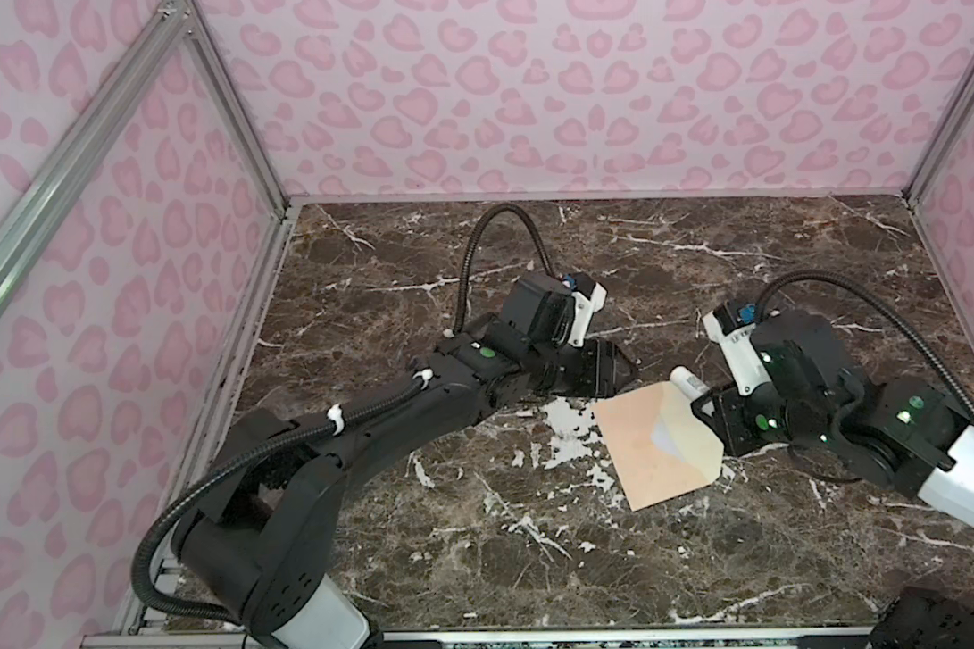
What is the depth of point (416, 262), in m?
1.139
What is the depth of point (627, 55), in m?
1.054
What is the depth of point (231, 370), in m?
1.046
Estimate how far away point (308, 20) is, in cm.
100.3
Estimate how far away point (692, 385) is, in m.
0.762
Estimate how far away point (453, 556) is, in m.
0.835
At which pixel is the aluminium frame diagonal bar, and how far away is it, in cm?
(145, 57), 85.4 cm
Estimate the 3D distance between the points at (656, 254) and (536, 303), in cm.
51.1
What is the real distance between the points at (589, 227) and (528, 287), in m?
0.521
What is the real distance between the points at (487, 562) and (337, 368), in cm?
37.2
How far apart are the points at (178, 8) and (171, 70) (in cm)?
9.2
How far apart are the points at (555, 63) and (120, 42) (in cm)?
59.2
